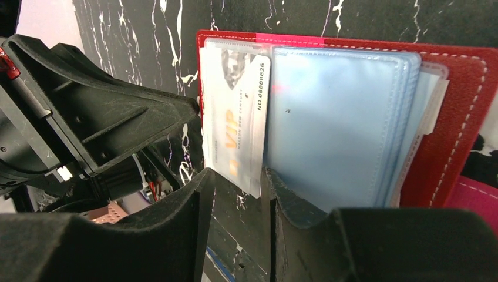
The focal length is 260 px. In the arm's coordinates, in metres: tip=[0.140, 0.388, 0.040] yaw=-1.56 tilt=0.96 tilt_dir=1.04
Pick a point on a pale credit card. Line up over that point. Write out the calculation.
Pale credit card: pixel (234, 70)
Where the gripper would land: (255, 165)
Error right in the picture ≈ -0.019 m
Error up in the picture ≈ 0.055 m
Picture right, in the arm's axes = (cos(yaw), sin(yaw)) = (cos(-1.56), sin(-1.56)) = (0.011, -1.000)
Picture up, in the arm's axes = (-sin(yaw), cos(yaw)) = (1.000, 0.011)
Move = error right · picture right + error up · picture up = -0.019 · (0.011, -1.000) + 0.055 · (1.000, 0.011) = (0.055, 0.020) m
Target = tip + move = (0.140, 0.388) + (0.055, 0.020) = (0.195, 0.408) m
Distance to move = √(0.055² + 0.020²) = 0.059 m
Lined up before the move (within 0.02 m)? 0.059 ≥ 0.02, so no
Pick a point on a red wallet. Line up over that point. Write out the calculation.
Red wallet: pixel (471, 61)
Where the gripper would land: (255, 165)
Error right in the picture ≈ 0.086 m
Error up in the picture ≈ 0.070 m
Picture right, in the arm's axes = (cos(yaw), sin(yaw)) = (cos(-1.56), sin(-1.56)) = (0.011, -1.000)
Picture up, in the arm's axes = (-sin(yaw), cos(yaw)) = (1.000, 0.011)
Move = error right · picture right + error up · picture up = 0.086 · (0.011, -1.000) + 0.070 · (1.000, 0.011) = (0.071, -0.085) m
Target = tip + move = (0.140, 0.388) + (0.071, -0.085) = (0.211, 0.303) m
Distance to move = √(0.071² + (-0.085)²) = 0.111 m
Lined up before the move (within 0.02 m)? 0.111 ≥ 0.02, so no
